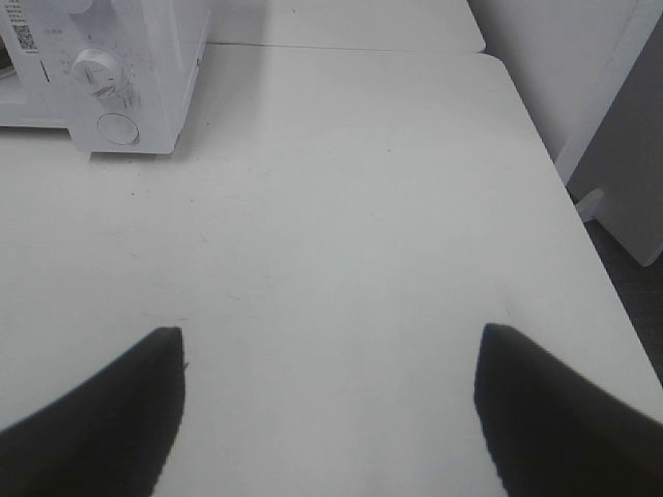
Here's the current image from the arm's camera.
What gripper opening do I need for the round button at <116, 128>? Measure in meters. Tell me briefly. Answer: The round button at <116, 128> measures 0.04 m across.
So how far away from us is the round white knob at <97, 71> in this picture? Measure in meters. Tell me briefly. Answer: Along the camera's viewing axis, the round white knob at <97, 71> is 0.43 m out.
Tell me the distance from the viewpoint to the round button at <116, 128>. Measure in meters. Tell me briefly. Answer: From the viewpoint of this photo, the round button at <116, 128> is 0.49 m away.
